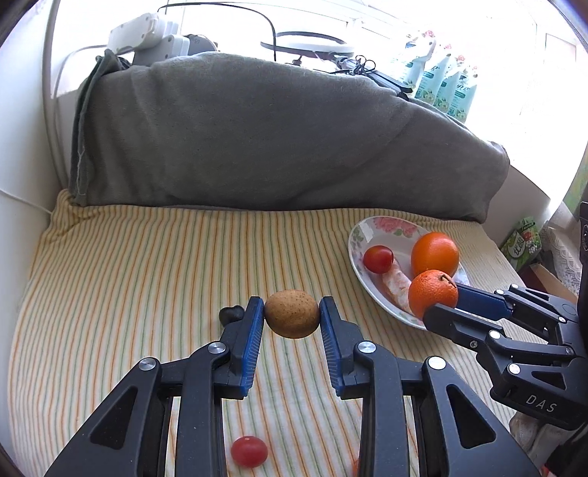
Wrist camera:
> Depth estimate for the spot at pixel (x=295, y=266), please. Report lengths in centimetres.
About 25.6 centimetres
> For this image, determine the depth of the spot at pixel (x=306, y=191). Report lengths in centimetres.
About 31.1 centimetres
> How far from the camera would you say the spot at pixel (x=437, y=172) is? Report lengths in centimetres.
About 33.4 centimetres
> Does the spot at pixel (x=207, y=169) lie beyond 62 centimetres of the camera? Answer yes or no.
No
